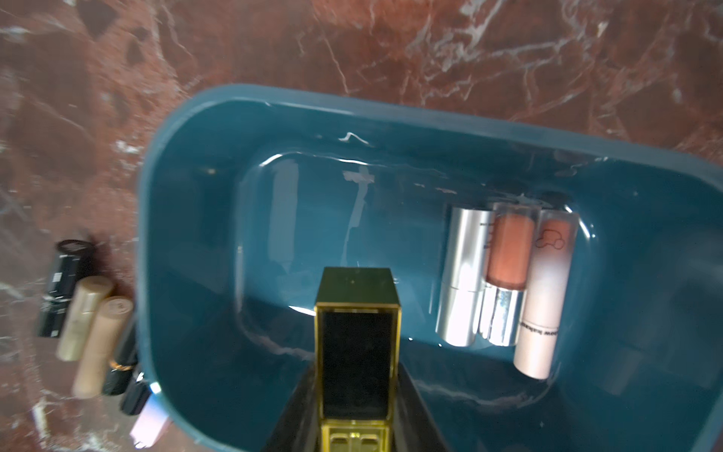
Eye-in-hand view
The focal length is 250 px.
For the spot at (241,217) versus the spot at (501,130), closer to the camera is the spot at (501,130).
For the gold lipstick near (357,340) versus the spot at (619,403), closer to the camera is the gold lipstick near (357,340).
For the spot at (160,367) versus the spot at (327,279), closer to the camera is the spot at (327,279).
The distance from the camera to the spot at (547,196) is 5.6in.
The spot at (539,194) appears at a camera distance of 5.6in.
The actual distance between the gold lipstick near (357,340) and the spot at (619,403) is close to 6.5in.
